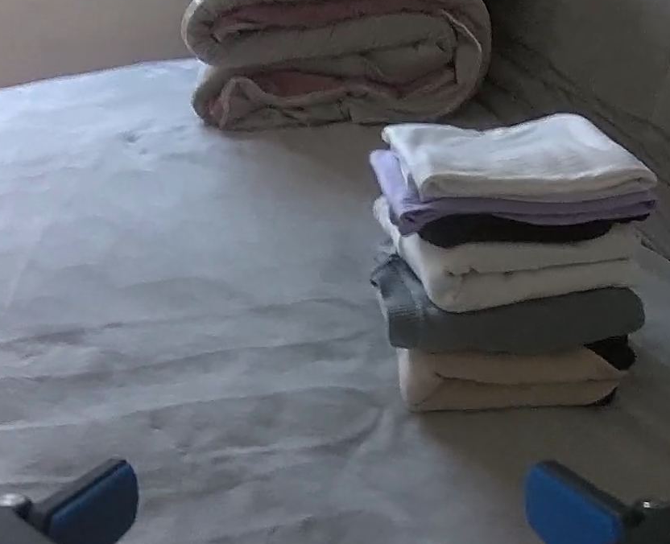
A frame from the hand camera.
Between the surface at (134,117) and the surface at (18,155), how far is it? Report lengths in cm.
22.9 centimeters
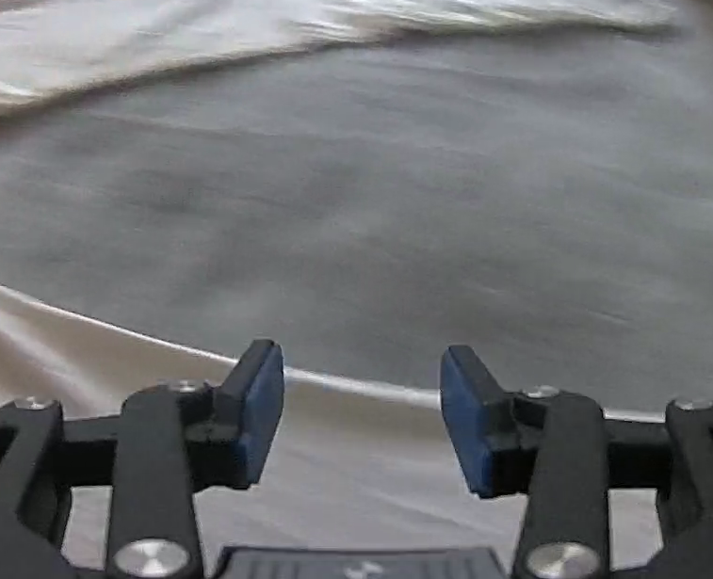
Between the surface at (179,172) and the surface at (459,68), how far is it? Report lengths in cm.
13.6 centimeters
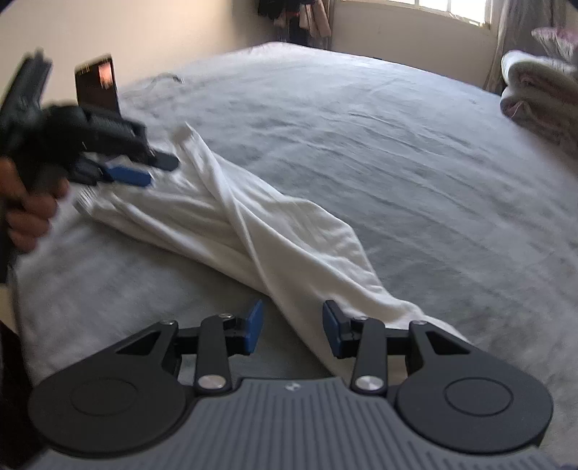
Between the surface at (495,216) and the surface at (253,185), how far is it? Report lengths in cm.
29.1 centimeters
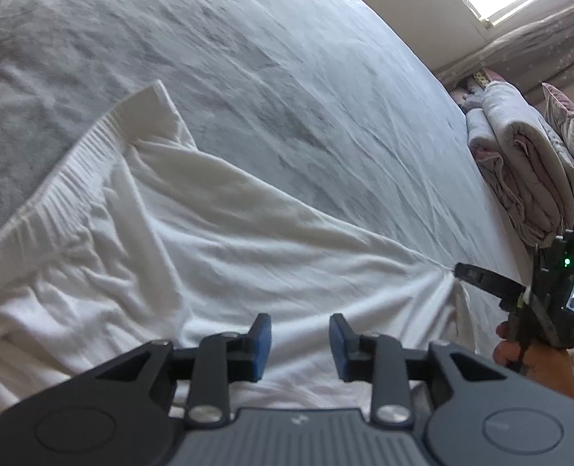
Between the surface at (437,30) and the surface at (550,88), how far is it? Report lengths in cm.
113.2 centimeters
